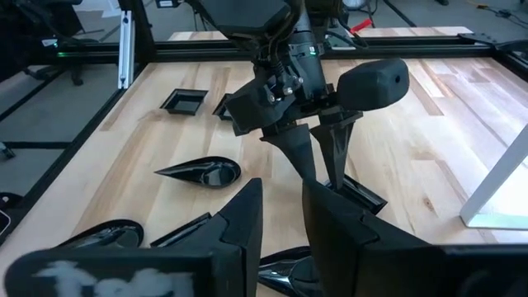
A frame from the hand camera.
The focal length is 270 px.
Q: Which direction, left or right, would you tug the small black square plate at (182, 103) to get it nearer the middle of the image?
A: right
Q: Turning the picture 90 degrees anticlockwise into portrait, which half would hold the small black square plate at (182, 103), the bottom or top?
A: bottom
